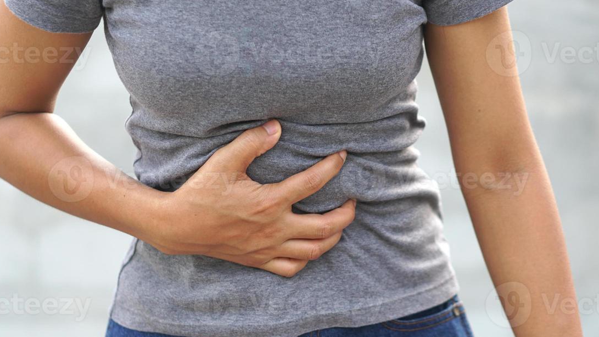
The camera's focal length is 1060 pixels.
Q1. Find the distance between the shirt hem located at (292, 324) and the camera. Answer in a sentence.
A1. The shirt hem located at (292, 324) has a depth from the camera of 941 mm.

